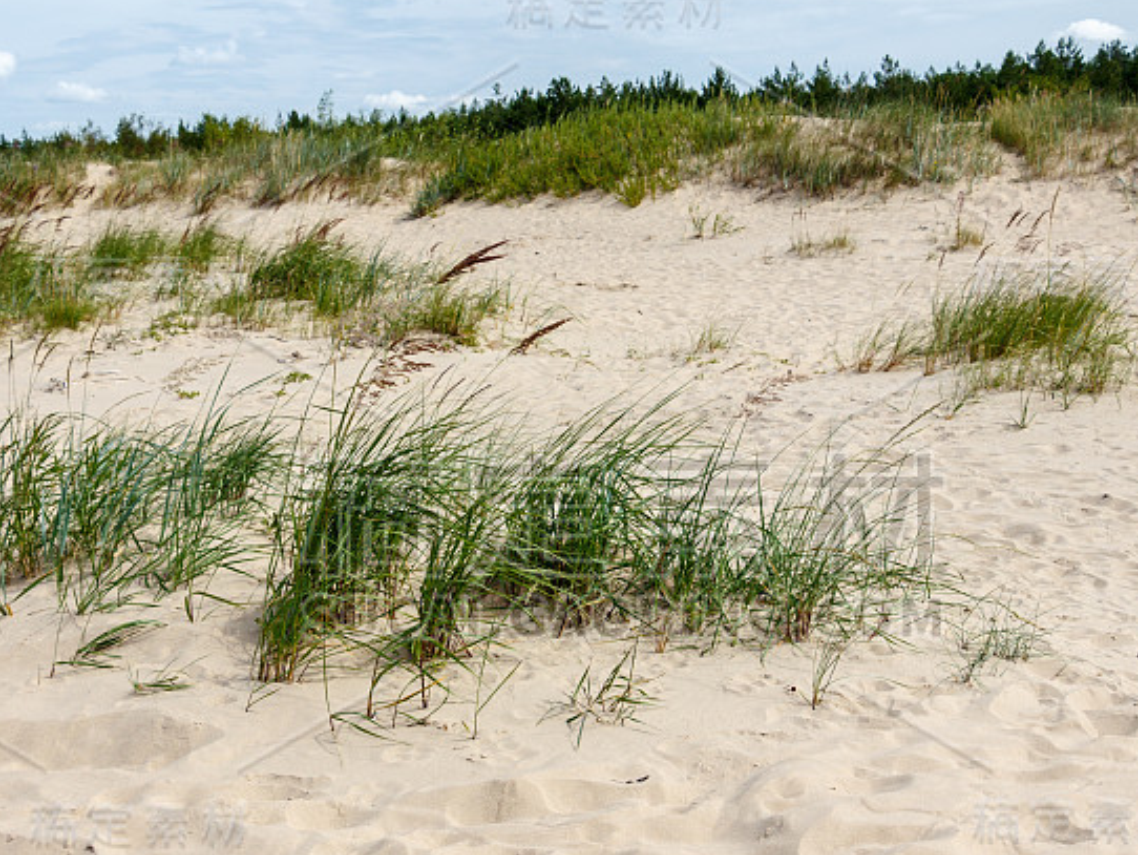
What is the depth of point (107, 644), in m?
3.67
